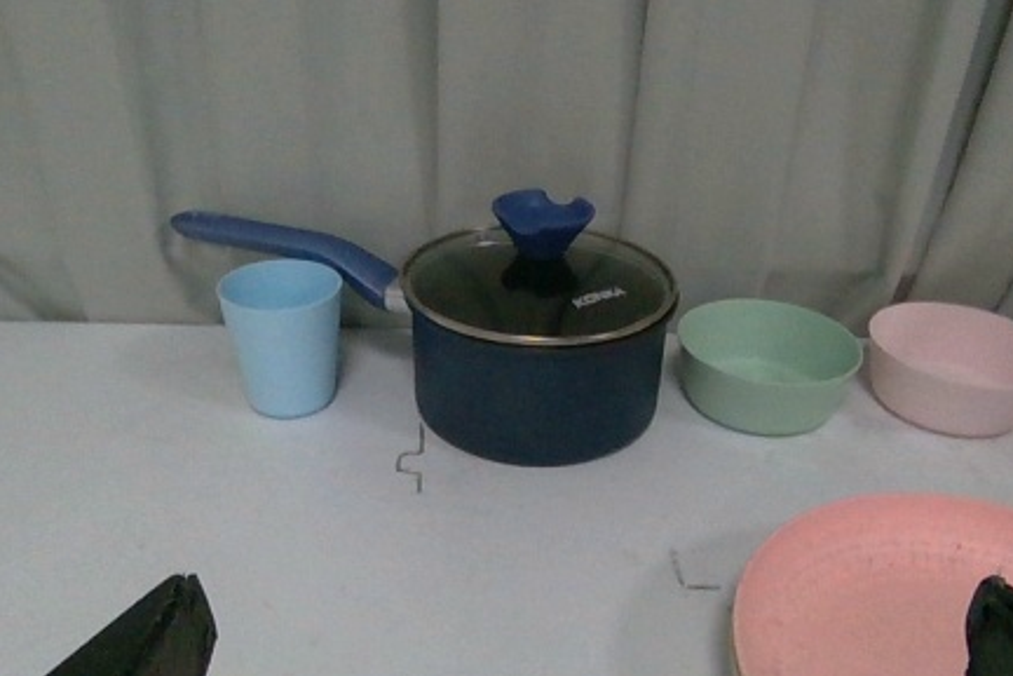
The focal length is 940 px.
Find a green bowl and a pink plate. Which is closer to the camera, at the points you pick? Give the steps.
Green bowl: pixel (782, 390), depth ≈ 56.9 cm
Pink plate: pixel (850, 649), depth ≈ 42.4 cm
Comparison: 42.4 < 56.9
Answer: pink plate
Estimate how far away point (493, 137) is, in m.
0.60
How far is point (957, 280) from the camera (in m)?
0.67
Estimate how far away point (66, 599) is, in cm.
46.2
